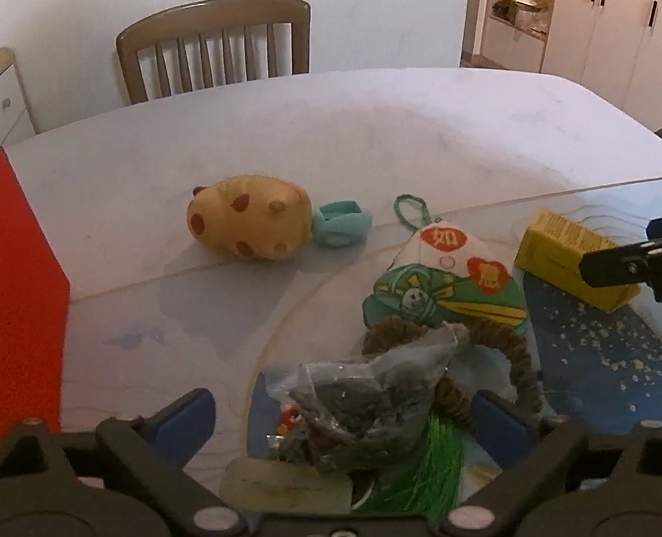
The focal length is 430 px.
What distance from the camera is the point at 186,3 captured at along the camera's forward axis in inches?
34.98

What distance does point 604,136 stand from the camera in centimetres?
40.6

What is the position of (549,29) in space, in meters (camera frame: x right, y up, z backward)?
(1.273, 1.446, -2.051)

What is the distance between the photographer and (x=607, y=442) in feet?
0.252

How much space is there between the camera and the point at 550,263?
9.27 inches

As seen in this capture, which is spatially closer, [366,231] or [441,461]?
[441,461]

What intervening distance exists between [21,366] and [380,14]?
48.05 inches

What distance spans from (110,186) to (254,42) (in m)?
0.789

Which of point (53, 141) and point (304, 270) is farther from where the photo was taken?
point (53, 141)

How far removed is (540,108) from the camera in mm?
440

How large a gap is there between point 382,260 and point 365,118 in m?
0.196

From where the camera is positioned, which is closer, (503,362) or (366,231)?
(503,362)

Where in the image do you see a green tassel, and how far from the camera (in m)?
(430, 471), 0.154 m

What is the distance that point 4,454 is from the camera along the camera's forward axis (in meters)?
0.067

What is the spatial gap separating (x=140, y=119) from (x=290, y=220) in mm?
294

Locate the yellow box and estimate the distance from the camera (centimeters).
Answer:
(559,251), 22.7 centimeters

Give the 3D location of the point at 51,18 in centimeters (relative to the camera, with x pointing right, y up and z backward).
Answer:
(-68.8, 62.5, -76.7)

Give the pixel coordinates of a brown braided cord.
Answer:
[521, 363]

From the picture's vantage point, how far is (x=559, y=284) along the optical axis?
0.239m

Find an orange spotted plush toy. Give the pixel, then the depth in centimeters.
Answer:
(250, 221), 22.8 centimeters

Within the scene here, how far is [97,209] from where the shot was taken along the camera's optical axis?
0.304m
